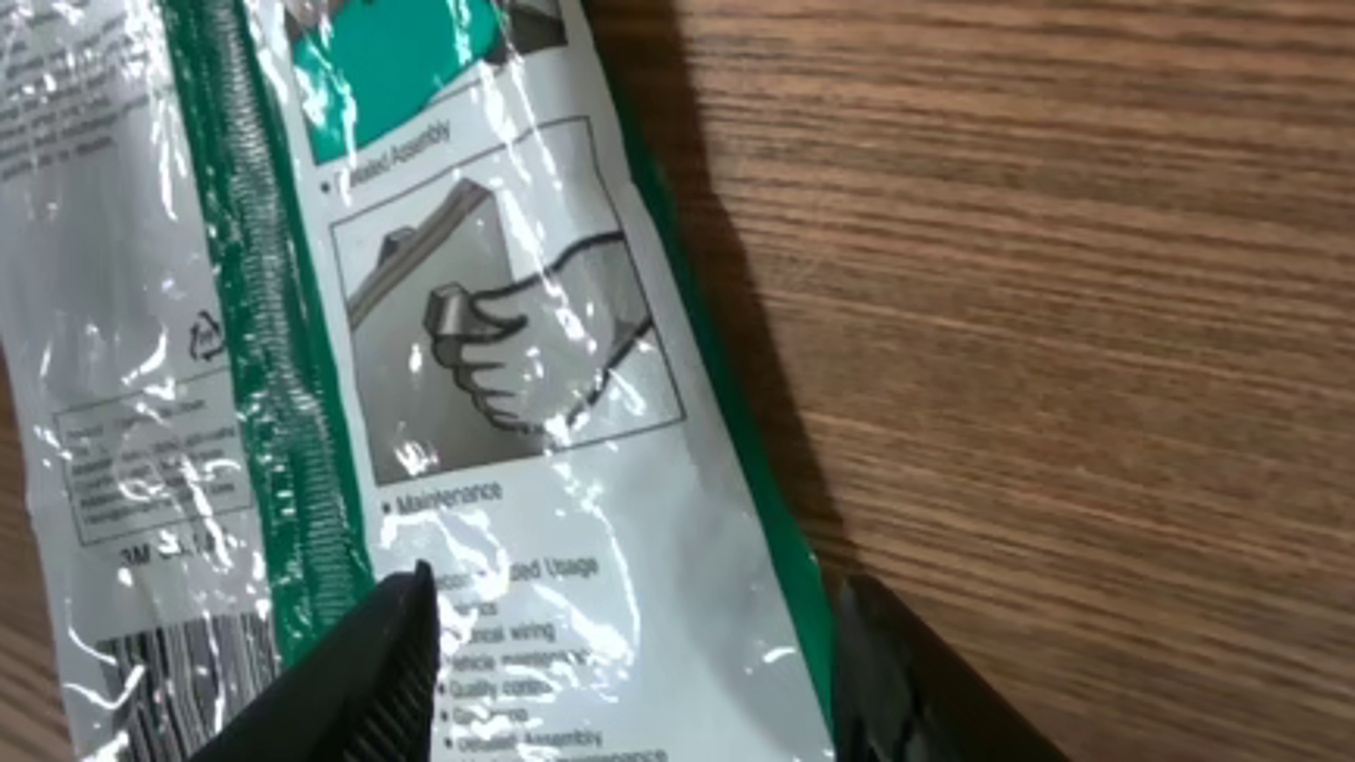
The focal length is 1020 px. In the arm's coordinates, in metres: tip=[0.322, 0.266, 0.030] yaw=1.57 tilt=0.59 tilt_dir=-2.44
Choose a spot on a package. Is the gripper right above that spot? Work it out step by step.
Package: pixel (363, 351)
Spot straight below the gripper: (725, 546)
Gap right in the image ≈ -0.053 m
Gap up in the image ≈ 0.021 m
Image right, in the arm's axes = (cos(yaw), sin(yaw)) = (cos(1.57), sin(1.57)) = (0.001, 1.000)
Image up, in the arm's axes = (-sin(yaw), cos(yaw)) = (-1.000, 0.001)
Move = gap right × image right + gap up × image up = -0.053 × (0.001, 1.000) + 0.021 × (-1.000, 0.001) = (-0.021, -0.053) m
Goal = tip + move = (0.322, 0.266) + (-0.021, -0.053) = (0.301, 0.213) m
Length of the move = √((-0.021)² + (-0.053)²) = 0.057 m
Lined up (within 0.02 m)? 0.057 ≥ 0.02, so no
